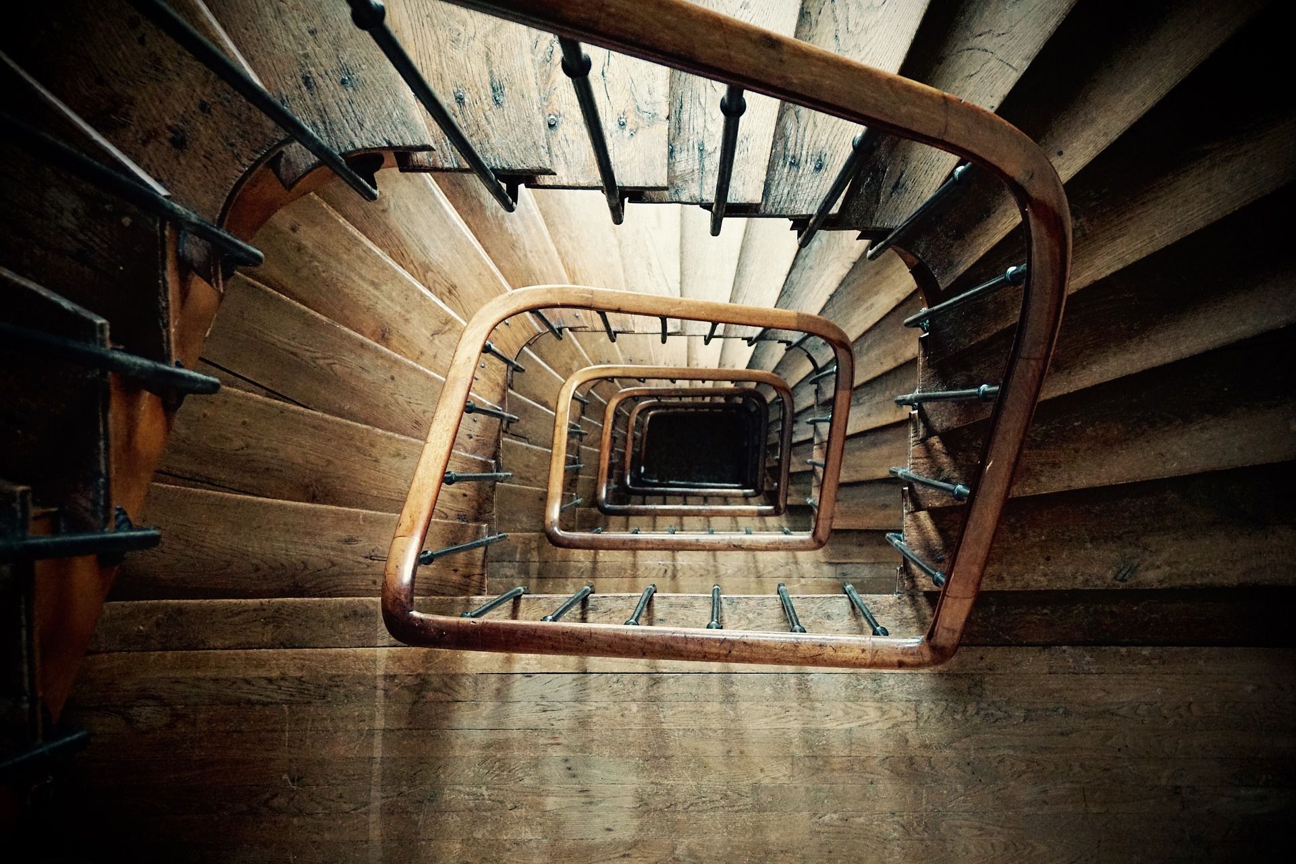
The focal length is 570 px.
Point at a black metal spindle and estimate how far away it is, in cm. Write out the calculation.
Pixel: (592, 122)
Opposite edges: (568, 39), (619, 223)
Apparent size = √((619 − 568)² + (223 − 39)²) = 191 px
Actual size ≈ 32.0 cm
Distance from the camera = focal length × actual size ÷ apparent size = 570 × 32.0 ÷ 191 = 95.5 cm
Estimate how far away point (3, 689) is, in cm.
79.9
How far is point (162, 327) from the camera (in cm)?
93.3
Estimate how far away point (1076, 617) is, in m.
1.387
